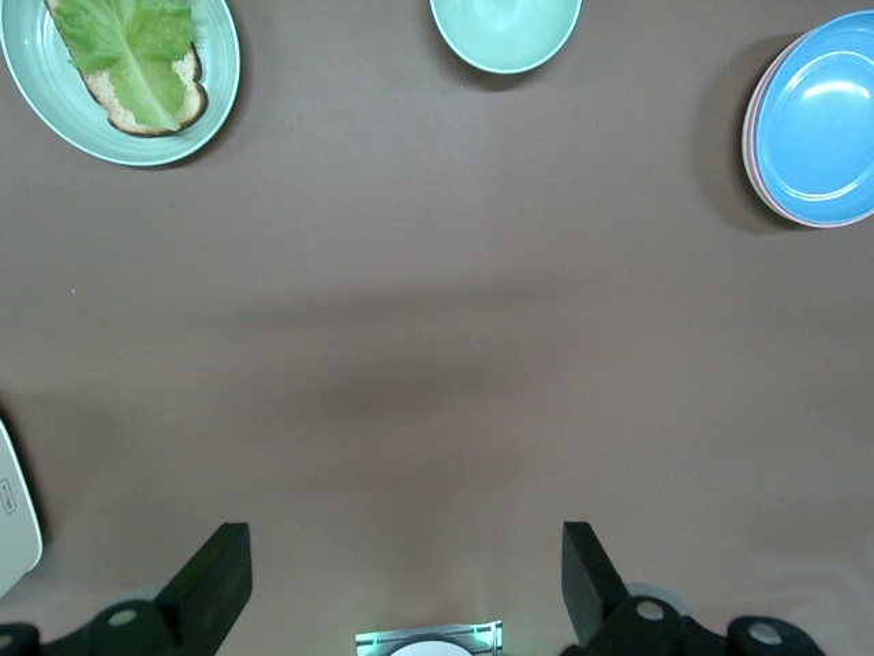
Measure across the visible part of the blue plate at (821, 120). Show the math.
Physical size: about 18.5 cm
Edges: (807, 33), (807, 226)
Size in pixels = 226 - 33 = 193 px
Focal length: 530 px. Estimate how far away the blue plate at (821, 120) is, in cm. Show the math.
Distance = focal length * physical size / size in pixels = 530 * 18.5 / 193 = 50.8 cm
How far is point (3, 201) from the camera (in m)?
0.51
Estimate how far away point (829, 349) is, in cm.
62.9
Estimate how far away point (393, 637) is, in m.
0.69
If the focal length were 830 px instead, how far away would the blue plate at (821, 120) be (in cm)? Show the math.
Distance = focal length * physical size / size in pixels = 830 * 18.5 / 193 = 79.6 cm
